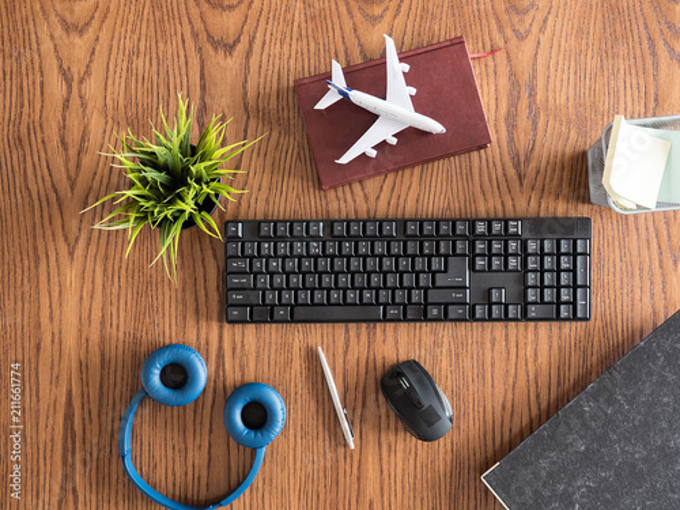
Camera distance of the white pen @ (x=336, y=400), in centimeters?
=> 86.5
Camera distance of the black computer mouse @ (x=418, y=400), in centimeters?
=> 82.9
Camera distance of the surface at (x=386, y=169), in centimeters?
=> 87.1
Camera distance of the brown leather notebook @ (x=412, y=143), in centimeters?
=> 86.9
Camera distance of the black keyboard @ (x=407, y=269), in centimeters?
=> 86.2
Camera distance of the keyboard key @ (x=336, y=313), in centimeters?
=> 86.1
